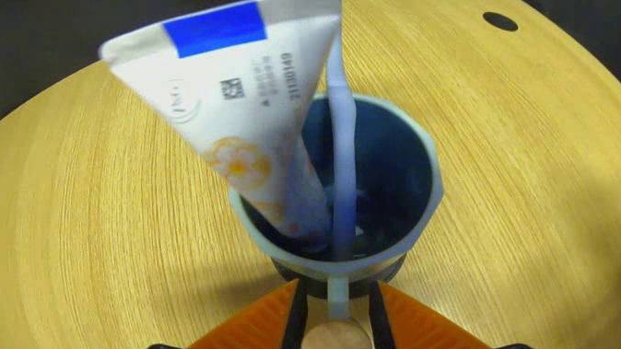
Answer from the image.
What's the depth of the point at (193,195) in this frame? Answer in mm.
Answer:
About 238 mm from the camera.
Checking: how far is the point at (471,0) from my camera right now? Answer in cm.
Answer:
The depth is 34.0 cm.
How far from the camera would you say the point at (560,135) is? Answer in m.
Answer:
The depth is 0.229 m.
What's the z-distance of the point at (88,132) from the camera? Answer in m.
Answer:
Depth: 0.293 m.
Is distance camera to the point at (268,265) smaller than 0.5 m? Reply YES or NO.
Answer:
YES
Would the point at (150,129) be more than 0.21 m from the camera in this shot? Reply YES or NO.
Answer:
YES
